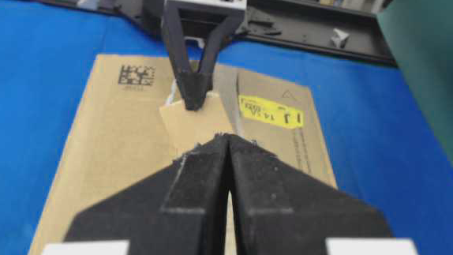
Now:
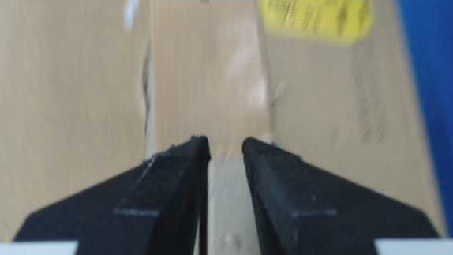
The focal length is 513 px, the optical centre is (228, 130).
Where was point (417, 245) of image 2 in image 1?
on the gripper
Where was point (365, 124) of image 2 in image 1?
[299, 164]
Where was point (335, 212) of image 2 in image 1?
on the gripper
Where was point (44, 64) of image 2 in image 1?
[120, 121]
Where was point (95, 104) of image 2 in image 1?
[148, 140]
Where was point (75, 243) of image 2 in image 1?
on the gripper
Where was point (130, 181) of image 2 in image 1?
on the gripper
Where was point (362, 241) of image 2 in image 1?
on the gripper
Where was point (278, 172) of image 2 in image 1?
on the gripper
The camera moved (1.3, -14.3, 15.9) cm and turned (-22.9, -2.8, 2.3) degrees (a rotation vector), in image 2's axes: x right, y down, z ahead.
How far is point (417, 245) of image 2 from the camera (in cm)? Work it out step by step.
Match in image 1: it moves with the camera, so can't triangulate
Estimated depth ≈ 8.4 cm
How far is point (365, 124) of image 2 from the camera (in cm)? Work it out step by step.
Match in image 1: (299, 164)
Lens distortion: small
Corrected for the turn = (299, 164) rotated by (22.9, 2.8, -2.3) degrees = (327, -52)
Shift in y = -52 - 124 = -176 px
Pixels from centre = -52 - 130 = -182 px
Depth = (focal length * move down - pixels from centre * move ahead) / shift = (513 * (-14.3) - (-182) * 15.9) / (-176) = (-7335.9 - (-2893.8)) / (-176) = -4442.1 / (-176) = 25.2 cm
